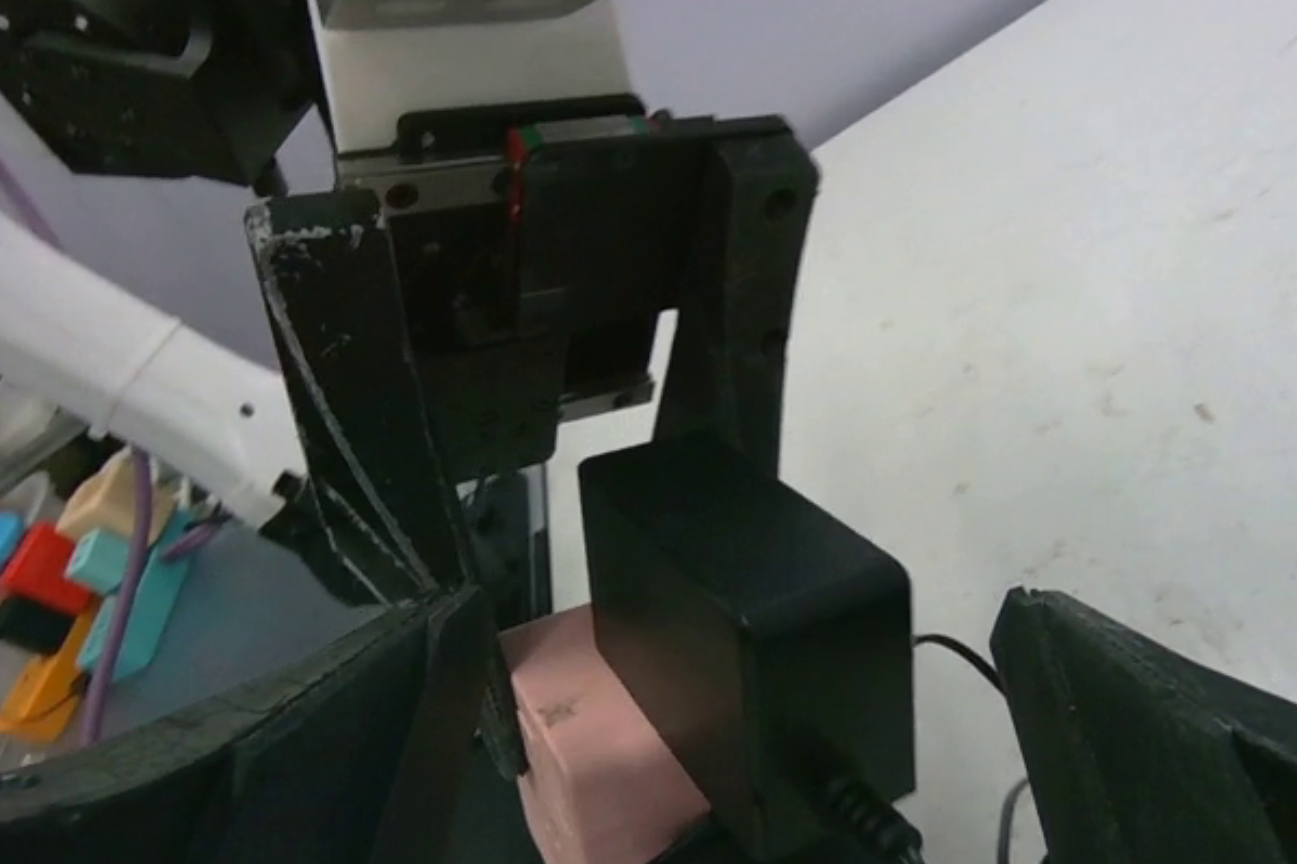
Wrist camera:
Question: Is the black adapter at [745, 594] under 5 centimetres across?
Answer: Nope.

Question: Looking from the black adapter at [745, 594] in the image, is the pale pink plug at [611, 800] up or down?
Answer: Down.

